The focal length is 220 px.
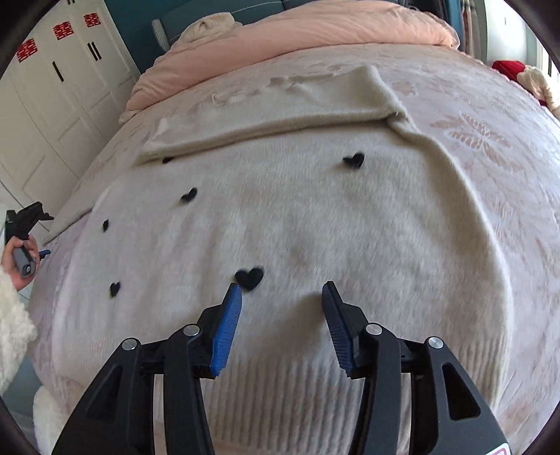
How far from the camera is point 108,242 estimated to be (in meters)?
0.211

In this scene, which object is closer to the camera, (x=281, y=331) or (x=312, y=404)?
(x=312, y=404)

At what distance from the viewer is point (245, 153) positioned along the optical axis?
223 mm

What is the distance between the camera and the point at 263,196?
17.2cm

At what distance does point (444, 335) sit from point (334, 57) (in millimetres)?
655

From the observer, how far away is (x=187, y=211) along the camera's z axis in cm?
19.1

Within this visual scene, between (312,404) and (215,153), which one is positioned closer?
(312,404)

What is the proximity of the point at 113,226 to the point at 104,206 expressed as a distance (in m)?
0.092

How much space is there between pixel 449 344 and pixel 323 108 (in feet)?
0.899

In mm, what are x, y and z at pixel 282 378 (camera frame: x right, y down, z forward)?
(1, 75, 96)

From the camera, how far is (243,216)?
16.3cm

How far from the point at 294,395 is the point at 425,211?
14.4 centimetres

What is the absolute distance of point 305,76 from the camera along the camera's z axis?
0.337 metres

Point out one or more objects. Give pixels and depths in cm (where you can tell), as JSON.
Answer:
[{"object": "ribbed hem", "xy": [287, 384], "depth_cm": 9.4}, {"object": "cream sweater", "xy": [280, 216], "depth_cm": 15.6}, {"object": "wardrobe doors", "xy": [53, 104]}]

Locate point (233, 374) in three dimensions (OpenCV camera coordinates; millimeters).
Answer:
(-27, 78, 102)

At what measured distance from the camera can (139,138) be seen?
0.422m

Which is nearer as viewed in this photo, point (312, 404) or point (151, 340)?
point (312, 404)

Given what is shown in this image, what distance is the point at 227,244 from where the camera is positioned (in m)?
0.150
